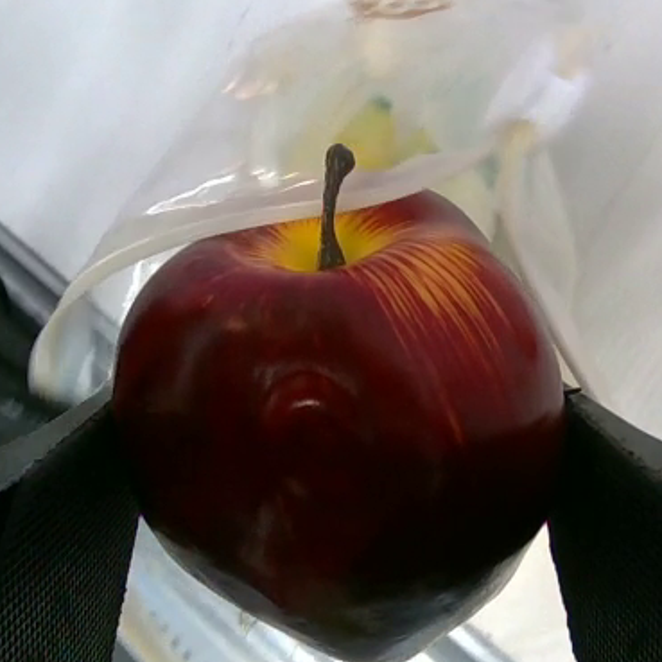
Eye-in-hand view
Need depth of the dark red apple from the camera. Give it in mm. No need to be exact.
About 108 millimetres
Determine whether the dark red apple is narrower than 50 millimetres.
No
